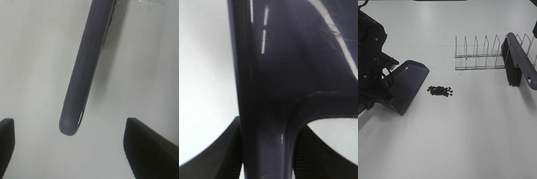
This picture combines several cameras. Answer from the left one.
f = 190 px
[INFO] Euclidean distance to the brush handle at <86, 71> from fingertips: 11 centimeters.
